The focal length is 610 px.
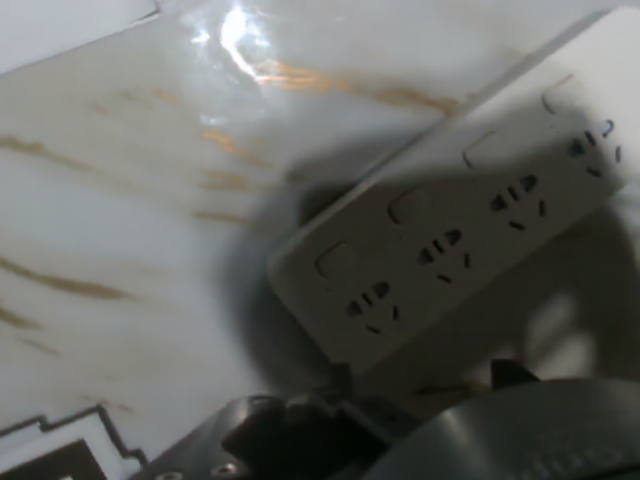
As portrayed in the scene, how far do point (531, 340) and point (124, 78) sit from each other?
248mm

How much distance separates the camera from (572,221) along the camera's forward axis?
28.8 centimetres

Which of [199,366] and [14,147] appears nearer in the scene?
[14,147]

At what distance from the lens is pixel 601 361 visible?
1.100 ft

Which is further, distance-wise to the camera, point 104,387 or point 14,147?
point 104,387

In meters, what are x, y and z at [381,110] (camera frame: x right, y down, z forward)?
(0.030, -0.063, 0.299)

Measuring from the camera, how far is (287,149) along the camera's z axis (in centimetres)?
30.0

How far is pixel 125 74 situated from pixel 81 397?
16.7cm

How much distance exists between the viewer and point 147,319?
314mm

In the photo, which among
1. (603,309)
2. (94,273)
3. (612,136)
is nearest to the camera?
(612,136)

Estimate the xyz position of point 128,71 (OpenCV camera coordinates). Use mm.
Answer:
(-90, -79, 288)

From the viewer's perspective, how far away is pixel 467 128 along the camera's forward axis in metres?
0.28

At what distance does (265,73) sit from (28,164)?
0.400 feet

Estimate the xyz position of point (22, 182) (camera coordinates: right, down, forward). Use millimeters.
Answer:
(-144, -28, 295)

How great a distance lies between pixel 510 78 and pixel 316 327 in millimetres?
148

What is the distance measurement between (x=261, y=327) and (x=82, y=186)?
0.11 m

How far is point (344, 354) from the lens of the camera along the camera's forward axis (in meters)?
0.30

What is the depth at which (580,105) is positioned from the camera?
276 millimetres

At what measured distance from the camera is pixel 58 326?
312 millimetres

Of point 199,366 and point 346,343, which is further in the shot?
point 199,366

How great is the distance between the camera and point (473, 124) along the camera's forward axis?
0.28 meters

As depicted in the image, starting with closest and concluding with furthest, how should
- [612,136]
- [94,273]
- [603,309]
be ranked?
[612,136], [94,273], [603,309]

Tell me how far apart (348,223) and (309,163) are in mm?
41
